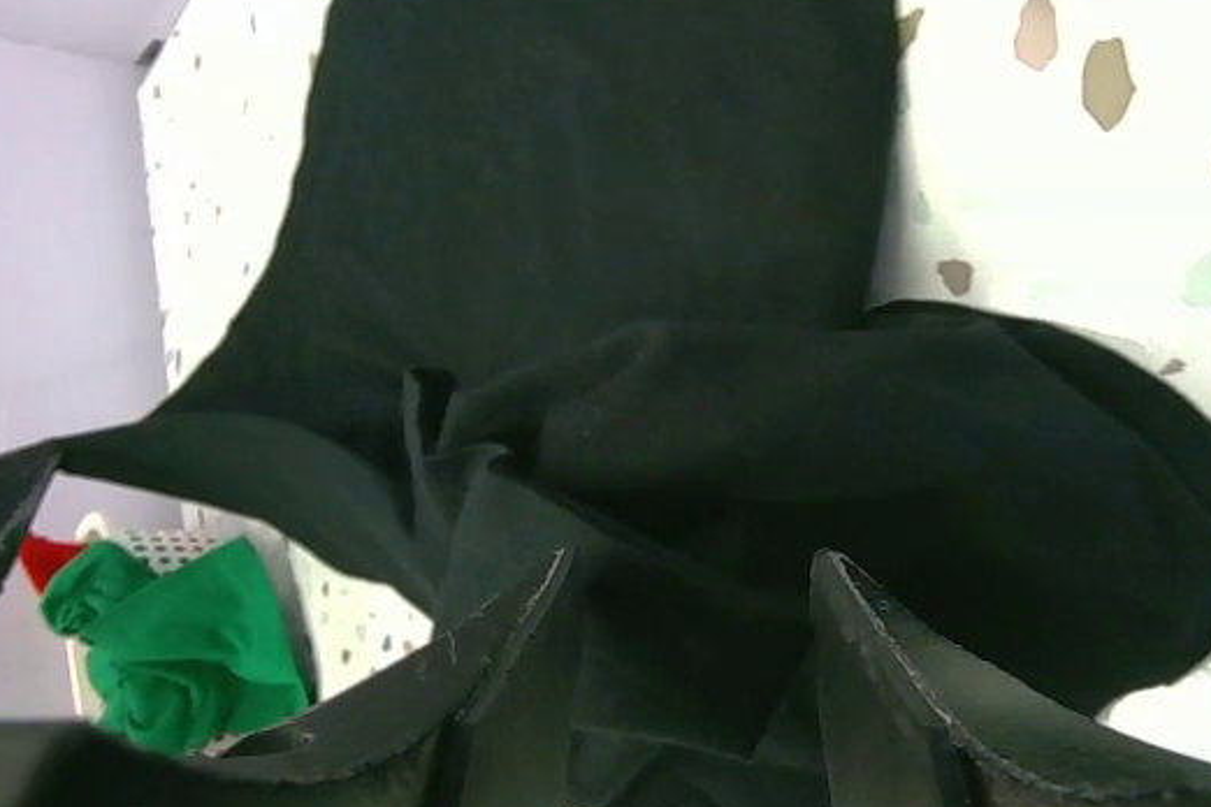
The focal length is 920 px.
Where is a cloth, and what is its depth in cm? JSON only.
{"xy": [191, 666], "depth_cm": 57.1}
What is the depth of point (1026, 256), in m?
0.217
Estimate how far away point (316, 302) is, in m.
0.527
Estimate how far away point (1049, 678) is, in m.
0.180
